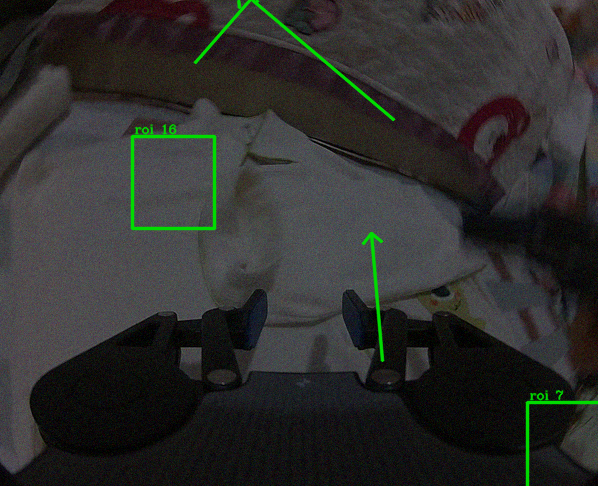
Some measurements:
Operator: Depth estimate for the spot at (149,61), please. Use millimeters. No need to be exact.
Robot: 308 millimeters.
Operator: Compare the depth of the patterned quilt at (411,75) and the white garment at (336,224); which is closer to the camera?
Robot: The white garment.
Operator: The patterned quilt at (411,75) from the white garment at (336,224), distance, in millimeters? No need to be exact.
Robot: 308 millimeters.
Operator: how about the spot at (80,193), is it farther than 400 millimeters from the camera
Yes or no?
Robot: No.
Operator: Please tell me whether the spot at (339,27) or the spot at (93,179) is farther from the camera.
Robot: The spot at (339,27).
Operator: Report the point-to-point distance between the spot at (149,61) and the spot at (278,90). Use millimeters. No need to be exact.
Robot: 207 millimeters.
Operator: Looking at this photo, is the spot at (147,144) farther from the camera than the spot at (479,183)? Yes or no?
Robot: No.
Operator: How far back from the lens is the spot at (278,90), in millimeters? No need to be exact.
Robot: 390 millimeters.
